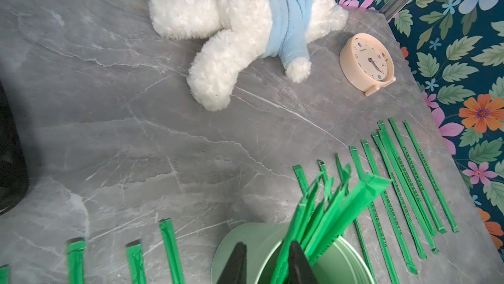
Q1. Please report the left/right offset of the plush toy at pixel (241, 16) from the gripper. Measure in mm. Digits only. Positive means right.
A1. -40

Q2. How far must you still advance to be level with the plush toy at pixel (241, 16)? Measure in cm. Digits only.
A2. 25.2

